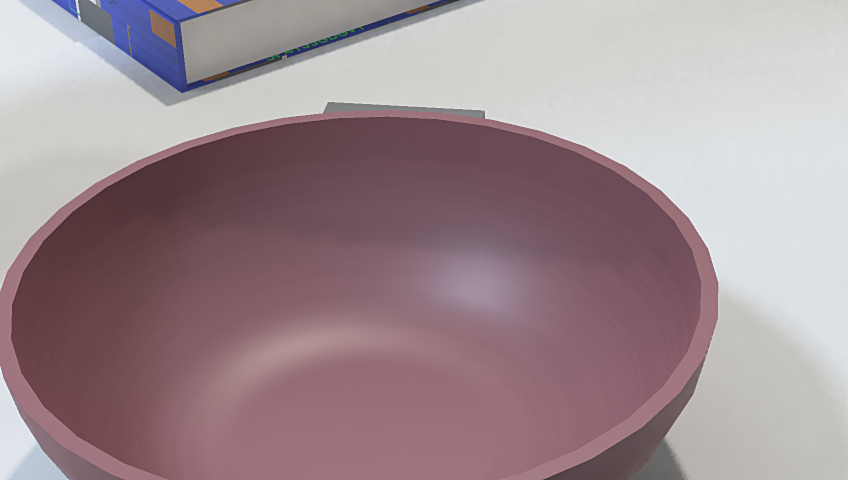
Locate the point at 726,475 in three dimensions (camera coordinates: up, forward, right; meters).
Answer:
(-0.044, 0.313, 0.057)

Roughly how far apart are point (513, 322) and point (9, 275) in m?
0.102

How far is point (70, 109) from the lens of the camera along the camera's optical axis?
44.7 centimetres

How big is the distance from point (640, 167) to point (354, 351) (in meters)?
0.105

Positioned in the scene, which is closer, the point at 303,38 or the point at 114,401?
the point at 114,401

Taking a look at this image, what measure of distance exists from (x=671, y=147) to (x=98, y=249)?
0.520 ft

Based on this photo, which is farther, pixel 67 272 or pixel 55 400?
pixel 67 272

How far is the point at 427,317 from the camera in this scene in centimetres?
34.8

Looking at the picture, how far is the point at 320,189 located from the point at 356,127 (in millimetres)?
15

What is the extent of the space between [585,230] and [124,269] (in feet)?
0.304

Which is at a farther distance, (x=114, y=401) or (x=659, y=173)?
(x=659, y=173)

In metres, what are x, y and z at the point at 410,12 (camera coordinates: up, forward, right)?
(0.067, 0.491, -0.004)

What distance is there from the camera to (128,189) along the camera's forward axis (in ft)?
1.094

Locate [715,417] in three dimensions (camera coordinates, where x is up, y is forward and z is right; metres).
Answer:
(-0.035, 0.328, 0.057)

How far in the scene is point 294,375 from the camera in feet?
1.105

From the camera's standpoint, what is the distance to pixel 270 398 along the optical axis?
13.01 inches

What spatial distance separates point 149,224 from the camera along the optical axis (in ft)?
1.110

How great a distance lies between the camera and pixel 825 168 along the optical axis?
16.12 inches

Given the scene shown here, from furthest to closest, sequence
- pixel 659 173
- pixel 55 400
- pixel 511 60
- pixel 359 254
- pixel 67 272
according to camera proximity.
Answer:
pixel 511 60
pixel 659 173
pixel 359 254
pixel 67 272
pixel 55 400

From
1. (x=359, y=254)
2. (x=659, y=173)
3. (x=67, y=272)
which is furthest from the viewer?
(x=659, y=173)

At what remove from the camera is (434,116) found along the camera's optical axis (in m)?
0.351

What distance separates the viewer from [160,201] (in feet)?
1.116

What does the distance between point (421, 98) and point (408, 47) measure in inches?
1.25
